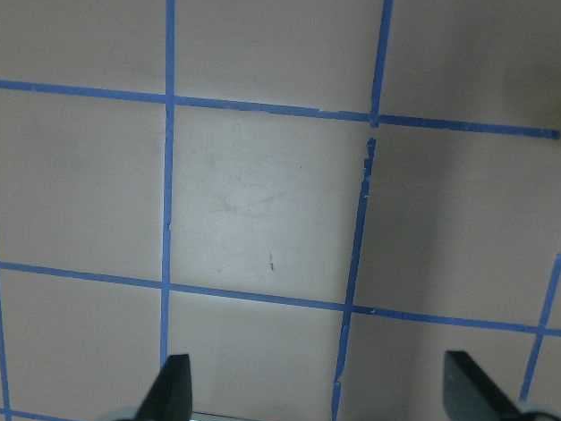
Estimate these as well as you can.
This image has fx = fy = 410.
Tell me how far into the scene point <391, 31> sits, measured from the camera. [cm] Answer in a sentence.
The depth of point <391, 31> is 44.9 centimetres.

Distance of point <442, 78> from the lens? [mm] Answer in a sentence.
Point <442, 78> has a depth from the camera of 455 millimetres.

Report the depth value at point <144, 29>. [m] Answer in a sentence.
The camera is separated from point <144, 29> by 0.473 metres.

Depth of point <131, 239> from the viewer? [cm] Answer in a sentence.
From where the picture was taken, point <131, 239> is about 53.7 centimetres away.

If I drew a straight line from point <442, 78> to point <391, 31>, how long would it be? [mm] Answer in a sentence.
The distance of point <442, 78> from point <391, 31> is about 75 millimetres.

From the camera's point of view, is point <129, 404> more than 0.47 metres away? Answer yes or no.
yes

